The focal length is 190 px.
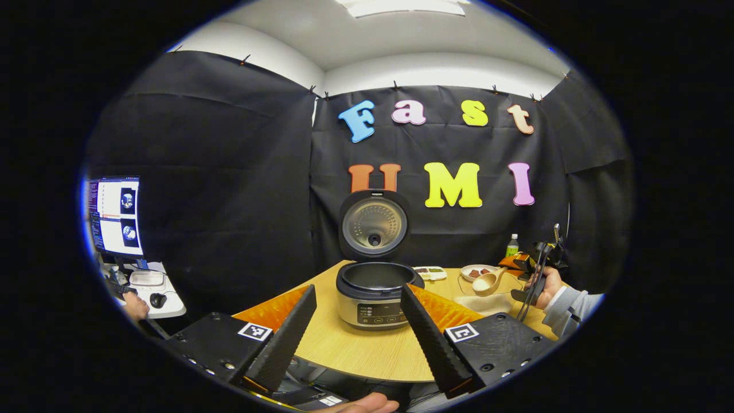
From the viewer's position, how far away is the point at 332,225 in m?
1.139

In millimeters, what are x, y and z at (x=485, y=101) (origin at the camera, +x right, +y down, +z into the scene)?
(861, -868, 864)

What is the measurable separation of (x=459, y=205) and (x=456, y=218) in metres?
0.086

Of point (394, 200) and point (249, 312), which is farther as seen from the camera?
point (394, 200)

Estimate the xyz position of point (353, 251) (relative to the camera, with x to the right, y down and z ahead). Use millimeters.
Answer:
(-38, 152, 541)

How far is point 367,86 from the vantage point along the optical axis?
1.212 meters

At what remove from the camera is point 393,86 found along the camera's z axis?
3.475 feet

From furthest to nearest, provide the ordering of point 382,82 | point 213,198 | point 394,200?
point 382,82 → point 213,198 → point 394,200

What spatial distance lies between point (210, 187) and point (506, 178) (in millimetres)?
1609

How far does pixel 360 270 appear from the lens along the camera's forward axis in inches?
19.19

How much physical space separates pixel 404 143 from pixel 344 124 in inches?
17.98

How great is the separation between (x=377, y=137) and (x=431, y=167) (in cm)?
41.3

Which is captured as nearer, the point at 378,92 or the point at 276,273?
the point at 276,273

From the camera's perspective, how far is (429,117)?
39.75 inches

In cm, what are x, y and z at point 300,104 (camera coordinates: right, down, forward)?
(-46.3, -82.6, 102.7)

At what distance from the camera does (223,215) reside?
684 millimetres

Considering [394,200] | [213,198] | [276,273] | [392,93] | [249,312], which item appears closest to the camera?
[249,312]

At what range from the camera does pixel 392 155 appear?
108.5cm

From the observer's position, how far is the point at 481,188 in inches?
36.32

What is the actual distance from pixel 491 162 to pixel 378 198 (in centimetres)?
89.3

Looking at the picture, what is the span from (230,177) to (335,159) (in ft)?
2.224

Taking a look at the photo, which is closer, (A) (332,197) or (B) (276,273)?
(B) (276,273)

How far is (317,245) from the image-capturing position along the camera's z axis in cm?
115.9
